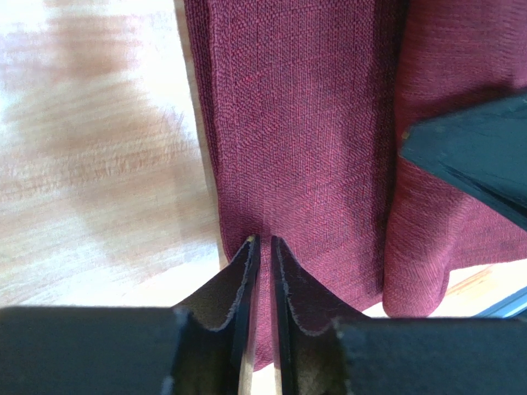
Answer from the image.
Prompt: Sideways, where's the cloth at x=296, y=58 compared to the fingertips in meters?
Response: 0.010 metres to the right

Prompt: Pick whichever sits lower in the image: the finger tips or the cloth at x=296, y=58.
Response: the finger tips

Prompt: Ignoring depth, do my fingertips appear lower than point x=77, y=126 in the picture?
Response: yes

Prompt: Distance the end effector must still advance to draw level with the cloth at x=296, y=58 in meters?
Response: 0.028 metres

